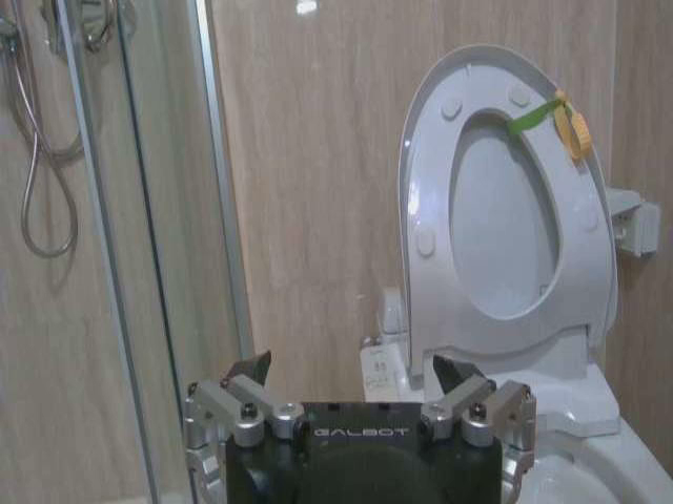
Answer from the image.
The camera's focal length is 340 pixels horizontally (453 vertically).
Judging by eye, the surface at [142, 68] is 698 millimeters from the camera.
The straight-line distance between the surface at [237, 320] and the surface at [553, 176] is 817 millimeters.
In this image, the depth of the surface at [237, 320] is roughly 981 millimeters.
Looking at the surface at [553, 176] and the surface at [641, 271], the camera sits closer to the surface at [553, 176].
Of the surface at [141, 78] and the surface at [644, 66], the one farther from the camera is the surface at [644, 66].
